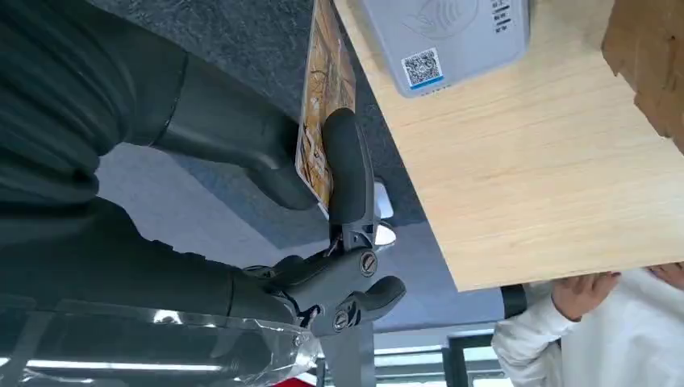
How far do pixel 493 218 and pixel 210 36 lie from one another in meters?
1.015

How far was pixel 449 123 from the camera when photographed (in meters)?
0.309

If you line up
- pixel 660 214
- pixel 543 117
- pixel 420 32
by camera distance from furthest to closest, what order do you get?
pixel 660 214 → pixel 543 117 → pixel 420 32

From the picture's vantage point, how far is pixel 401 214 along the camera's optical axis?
185.5 cm

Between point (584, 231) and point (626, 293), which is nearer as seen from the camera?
point (584, 231)

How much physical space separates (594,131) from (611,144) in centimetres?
3.0

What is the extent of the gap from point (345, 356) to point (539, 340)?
0.596 m

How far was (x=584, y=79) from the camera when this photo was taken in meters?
0.271

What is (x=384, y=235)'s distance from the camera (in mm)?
1982

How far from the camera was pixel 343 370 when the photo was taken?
114.0 cm

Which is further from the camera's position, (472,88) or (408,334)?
(408,334)

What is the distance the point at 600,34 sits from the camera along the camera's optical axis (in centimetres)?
24.3

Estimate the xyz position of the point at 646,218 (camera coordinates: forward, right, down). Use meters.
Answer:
(0.424, 0.373, 0.027)

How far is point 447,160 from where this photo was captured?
346 millimetres

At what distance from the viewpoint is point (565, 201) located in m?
0.402

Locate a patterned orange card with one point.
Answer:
(327,72)

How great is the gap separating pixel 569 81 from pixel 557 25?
54 mm

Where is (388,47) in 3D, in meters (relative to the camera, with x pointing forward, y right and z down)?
(0.218, 0.029, -0.093)
